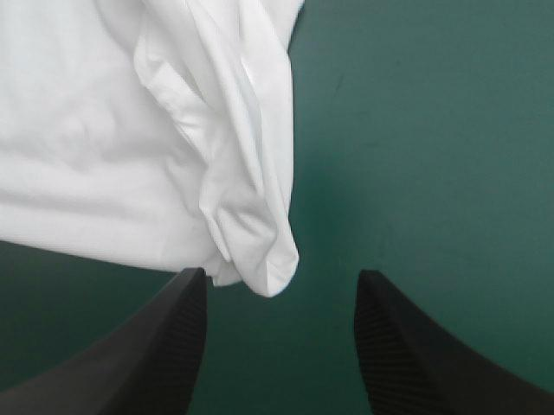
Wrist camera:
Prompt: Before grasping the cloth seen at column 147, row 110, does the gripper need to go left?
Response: Yes.

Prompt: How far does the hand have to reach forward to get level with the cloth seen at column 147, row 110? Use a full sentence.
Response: The approach-axis offset between the TCP and the cloth seen at column 147, row 110 is 17.0 centimeters.

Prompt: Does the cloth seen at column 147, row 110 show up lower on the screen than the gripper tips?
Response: No.

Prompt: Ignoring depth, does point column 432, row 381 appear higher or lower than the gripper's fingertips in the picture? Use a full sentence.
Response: In the picture, point column 432, row 381 appears lower than the gripper's fingertips.

